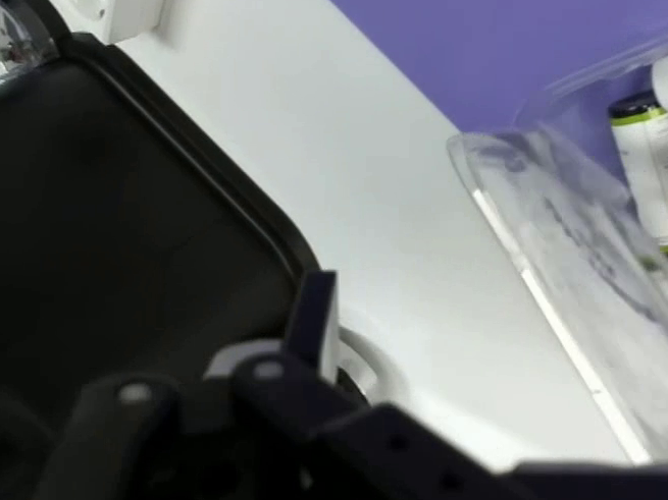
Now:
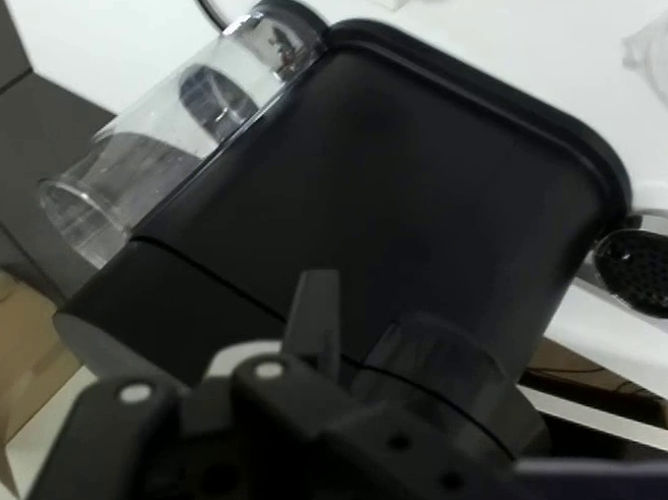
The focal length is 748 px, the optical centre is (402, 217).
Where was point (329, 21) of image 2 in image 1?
[70, 28]
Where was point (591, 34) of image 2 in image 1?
[302, 136]
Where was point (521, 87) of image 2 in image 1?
[239, 164]
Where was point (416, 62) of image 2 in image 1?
[141, 103]
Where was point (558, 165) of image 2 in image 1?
[252, 258]
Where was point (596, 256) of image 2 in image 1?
hidden
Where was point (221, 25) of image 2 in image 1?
out of view
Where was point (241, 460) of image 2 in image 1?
on the gripper
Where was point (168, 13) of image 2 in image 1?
out of view
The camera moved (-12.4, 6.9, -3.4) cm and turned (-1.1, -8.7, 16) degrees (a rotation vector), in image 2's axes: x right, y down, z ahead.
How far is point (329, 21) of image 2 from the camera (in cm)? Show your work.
Same point in image 1: (70, 28)
Lens distortion: small
With the camera's turn undone = (70, 28) rotated by (1.1, 8.7, -16) degrees = (158, 103)
Disparity in x = 158 − 329 = -171 px
Pixels from centre = 158 − 402 = -244 px
Depth = (focal length × move right − pixels from centre × move ahead) / disparity = (748 × (-12.4) − (-244) × (-3.4)) / (-171) = (-9275.2 − 829.6) / (-171) = -10104.8 / (-171) = 59.1 cm
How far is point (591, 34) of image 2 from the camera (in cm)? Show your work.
Same point in image 1: (302, 136)
Lens distortion: small
With the camera's turn undone = (302, 136) rotated by (1.1, 8.7, -16) degrees = (394, 137)
Disparity in x = 394 − 591 = -197 px
Pixels from centre = 394 − 402 = -8 px
Depth = (focal length × move right − pixels from centre × move ahead) / disparity = (748 × (-12.4) − (-8) × (-3.4)) / (-197) = (-9275.2 − 27.2) / (-197) = -9302.4 / (-197) = 47.2 cm
